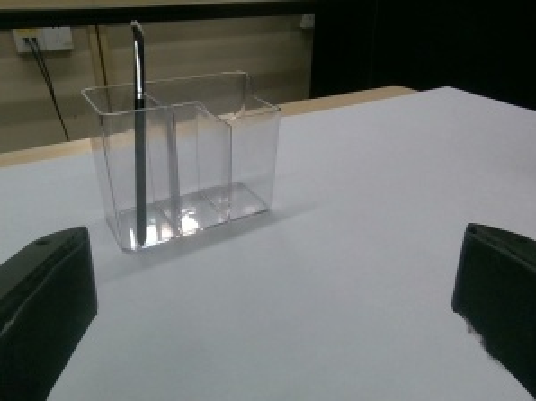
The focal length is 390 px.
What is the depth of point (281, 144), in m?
0.445
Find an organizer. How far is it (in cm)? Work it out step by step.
Location: (214, 153)
Opposite edges: (176, 79), (204, 229)
Size in pixels = sqrt((204 - 176)**2 + (229 - 79)**2) = 153 px
Actual size ~ 11.5 cm
Distance = focal length * actual size / size in pixels = 390 * 11.5 / 153 = 29.3 cm
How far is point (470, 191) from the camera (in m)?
0.364
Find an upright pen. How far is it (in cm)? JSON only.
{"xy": [141, 135], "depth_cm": 23.7}
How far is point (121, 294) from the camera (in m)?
0.244
